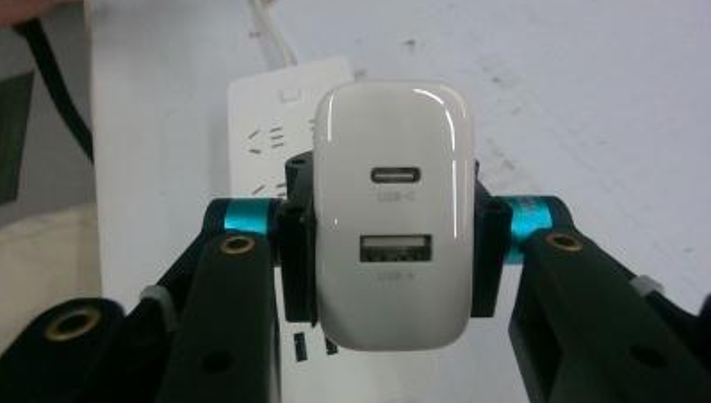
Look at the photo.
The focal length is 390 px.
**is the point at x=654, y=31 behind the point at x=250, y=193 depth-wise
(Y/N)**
Y.

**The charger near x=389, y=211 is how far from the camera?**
88mm.

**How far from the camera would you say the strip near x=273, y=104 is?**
250mm.

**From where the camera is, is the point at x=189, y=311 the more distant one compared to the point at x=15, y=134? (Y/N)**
N.

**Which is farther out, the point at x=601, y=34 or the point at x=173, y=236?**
The point at x=601, y=34.

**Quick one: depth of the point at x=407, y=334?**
89mm.

